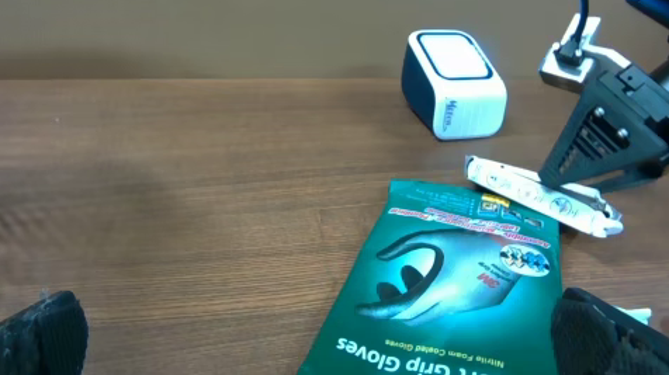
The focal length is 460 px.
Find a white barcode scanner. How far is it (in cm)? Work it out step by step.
Location: (453, 84)
Edges: (402, 84), (503, 84)
Span in pixels = 503 − 402 = 101 px
Real span ≈ 11.3 cm
Depth = focal length × real span / span in pixels = 460 × 11.3 / 101 = 51.5 cm
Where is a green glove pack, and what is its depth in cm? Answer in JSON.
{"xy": [434, 340], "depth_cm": 25.5}
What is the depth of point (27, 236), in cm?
33.2
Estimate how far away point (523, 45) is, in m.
0.66
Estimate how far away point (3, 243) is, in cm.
32.4
